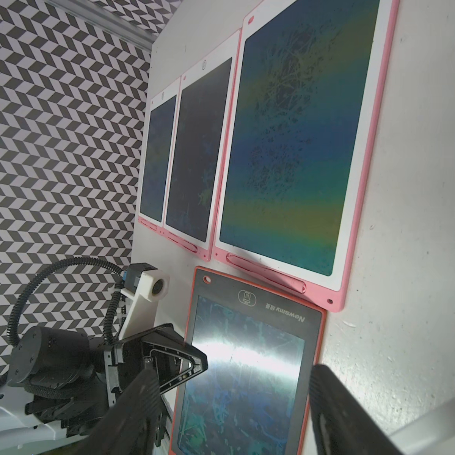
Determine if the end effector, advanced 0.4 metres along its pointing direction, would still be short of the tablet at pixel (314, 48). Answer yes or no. no
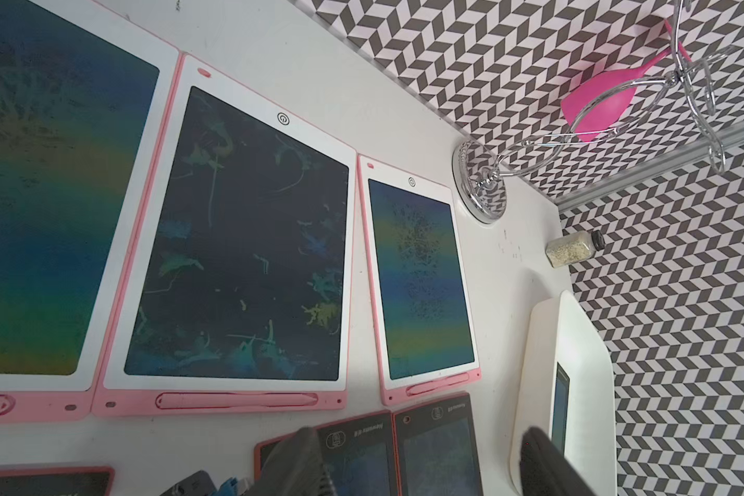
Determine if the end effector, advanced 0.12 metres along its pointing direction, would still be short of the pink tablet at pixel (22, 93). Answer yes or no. yes
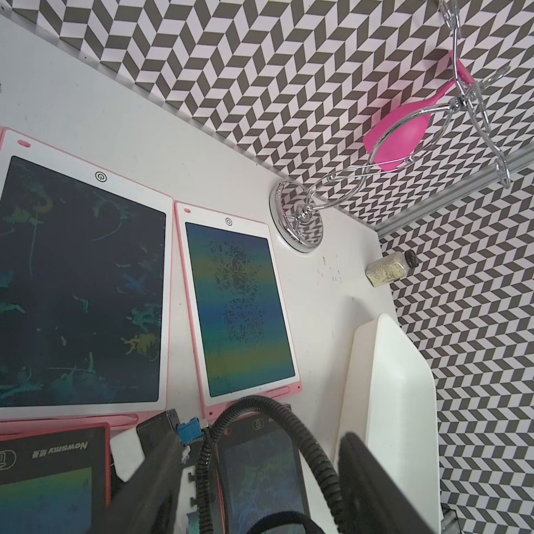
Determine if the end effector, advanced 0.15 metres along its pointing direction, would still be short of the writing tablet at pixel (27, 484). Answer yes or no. no
